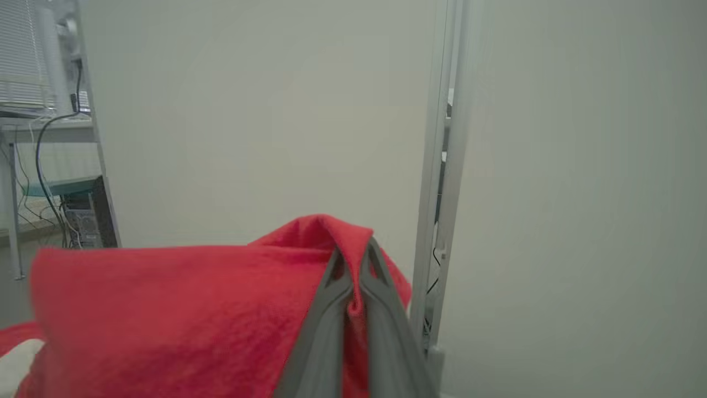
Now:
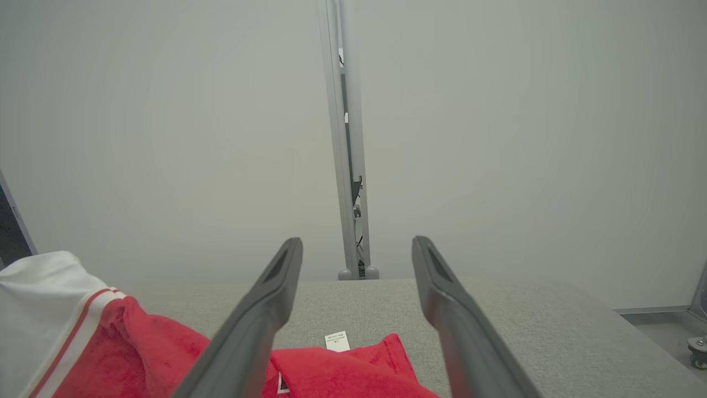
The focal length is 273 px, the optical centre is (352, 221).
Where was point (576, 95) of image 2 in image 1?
out of view
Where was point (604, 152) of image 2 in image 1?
out of view
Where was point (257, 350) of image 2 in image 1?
on the gripper
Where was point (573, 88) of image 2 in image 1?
out of view
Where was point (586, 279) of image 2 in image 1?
out of view
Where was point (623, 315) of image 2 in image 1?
out of view
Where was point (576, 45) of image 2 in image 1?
out of view
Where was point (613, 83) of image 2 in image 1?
out of view
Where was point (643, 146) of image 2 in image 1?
out of view
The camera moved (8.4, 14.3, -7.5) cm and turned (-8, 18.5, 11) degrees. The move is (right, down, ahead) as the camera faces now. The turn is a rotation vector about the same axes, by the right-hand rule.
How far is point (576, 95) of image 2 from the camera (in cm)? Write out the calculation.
Same point in image 1: out of view, so can't triangulate
Depth ≈ 58.8 cm
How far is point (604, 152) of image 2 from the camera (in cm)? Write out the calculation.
Same point in image 1: out of view, so can't triangulate
Depth ≈ 61.6 cm
